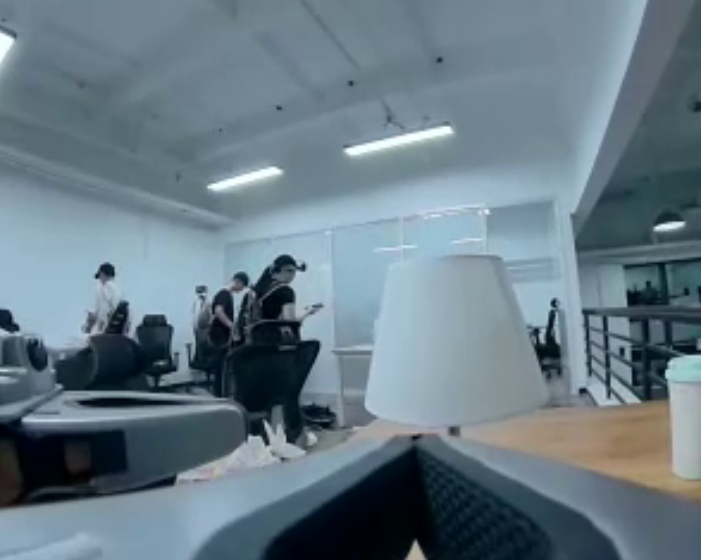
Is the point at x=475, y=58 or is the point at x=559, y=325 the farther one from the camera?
The point at x=559, y=325.

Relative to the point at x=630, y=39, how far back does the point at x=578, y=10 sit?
Roughly 0.75 m.

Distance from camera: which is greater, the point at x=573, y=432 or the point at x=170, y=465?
The point at x=573, y=432.

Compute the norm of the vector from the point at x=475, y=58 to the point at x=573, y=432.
Roughly 3.67 m.

